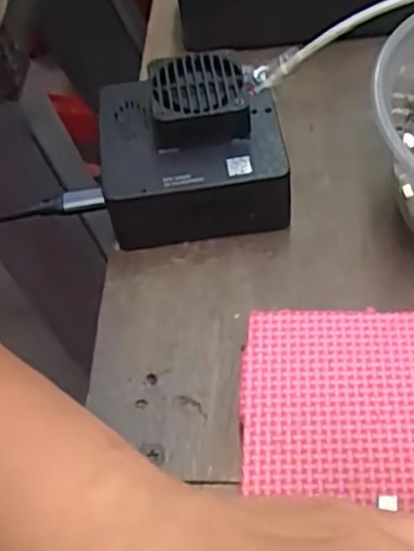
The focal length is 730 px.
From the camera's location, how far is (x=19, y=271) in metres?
0.663

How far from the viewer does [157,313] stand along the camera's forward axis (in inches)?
12.17

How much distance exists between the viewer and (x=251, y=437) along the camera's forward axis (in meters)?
0.256

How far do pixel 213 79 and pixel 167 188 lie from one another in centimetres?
5.3

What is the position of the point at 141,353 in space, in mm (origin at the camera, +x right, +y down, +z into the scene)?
(-26, 32, 297)

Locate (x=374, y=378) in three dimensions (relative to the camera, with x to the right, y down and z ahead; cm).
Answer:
(6.2, 3.8, 26.3)

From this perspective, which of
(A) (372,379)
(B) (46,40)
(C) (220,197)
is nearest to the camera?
(A) (372,379)

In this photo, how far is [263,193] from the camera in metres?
0.309

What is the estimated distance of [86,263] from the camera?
65.0 centimetres

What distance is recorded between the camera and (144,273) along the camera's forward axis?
0.323 metres

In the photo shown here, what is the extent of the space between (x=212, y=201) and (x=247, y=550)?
16.4cm

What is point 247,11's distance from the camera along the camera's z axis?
1.307 feet

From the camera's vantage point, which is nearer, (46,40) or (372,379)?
(372,379)

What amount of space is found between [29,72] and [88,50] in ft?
0.711

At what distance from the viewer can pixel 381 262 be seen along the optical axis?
31.3 cm

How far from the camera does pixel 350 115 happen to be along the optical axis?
0.376 meters

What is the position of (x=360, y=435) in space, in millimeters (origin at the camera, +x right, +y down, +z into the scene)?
(54, 57, 251)

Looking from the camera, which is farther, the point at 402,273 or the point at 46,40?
the point at 46,40

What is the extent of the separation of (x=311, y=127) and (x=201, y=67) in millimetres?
70

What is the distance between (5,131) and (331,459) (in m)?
0.422

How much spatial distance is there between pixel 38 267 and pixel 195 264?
363 millimetres

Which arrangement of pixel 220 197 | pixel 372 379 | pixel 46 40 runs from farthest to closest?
pixel 46 40
pixel 220 197
pixel 372 379
